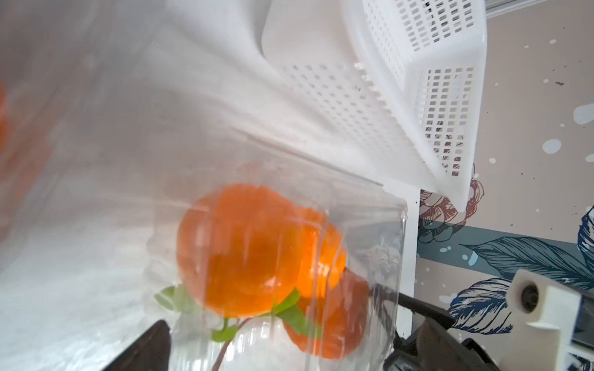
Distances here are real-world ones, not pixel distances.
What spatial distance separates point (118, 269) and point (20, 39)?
0.108 meters

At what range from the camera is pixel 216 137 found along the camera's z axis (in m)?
0.176

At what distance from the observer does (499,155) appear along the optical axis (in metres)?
0.496

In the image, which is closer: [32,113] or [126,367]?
[126,367]

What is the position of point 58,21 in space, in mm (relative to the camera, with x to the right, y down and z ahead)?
(-109, -70, 114)

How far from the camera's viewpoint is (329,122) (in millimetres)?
271

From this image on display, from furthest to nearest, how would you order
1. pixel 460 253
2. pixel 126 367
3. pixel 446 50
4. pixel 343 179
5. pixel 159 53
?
pixel 460 253 → pixel 446 50 → pixel 343 179 → pixel 159 53 → pixel 126 367

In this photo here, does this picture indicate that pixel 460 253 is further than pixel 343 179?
Yes

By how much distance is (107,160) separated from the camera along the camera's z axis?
0.130 m

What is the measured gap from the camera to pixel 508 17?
19.62 inches

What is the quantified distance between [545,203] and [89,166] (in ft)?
2.071

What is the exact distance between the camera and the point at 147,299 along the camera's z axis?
0.148 meters

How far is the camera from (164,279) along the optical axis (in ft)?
0.507

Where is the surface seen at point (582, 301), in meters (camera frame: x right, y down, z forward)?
(0.180, 0.069, 0.160)

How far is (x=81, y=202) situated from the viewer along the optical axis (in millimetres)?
123

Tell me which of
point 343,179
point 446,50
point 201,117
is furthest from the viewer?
point 446,50

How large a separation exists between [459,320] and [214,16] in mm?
666

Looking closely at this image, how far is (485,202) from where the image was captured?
0.511 meters

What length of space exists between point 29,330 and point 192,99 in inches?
5.35

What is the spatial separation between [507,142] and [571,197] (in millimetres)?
127

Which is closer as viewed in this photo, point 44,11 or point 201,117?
point 44,11

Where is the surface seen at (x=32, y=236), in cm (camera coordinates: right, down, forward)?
(-12.0, 2.2, 11.1)

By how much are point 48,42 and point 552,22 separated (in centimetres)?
69.5
